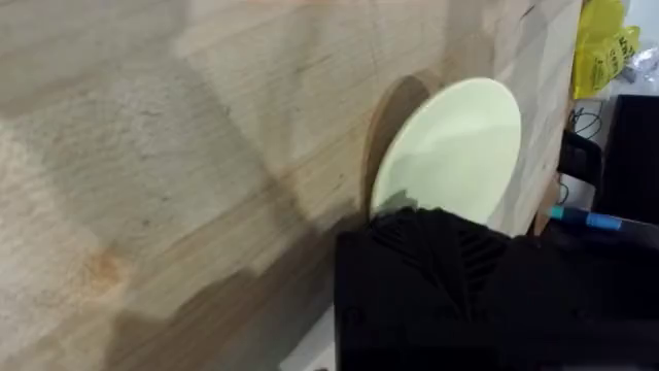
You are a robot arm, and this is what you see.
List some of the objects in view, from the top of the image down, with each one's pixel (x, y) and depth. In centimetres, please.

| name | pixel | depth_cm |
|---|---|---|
| yellow plastic bag | [604, 46] | 146.7 |
| clear plastic bag | [640, 75] | 175.1 |

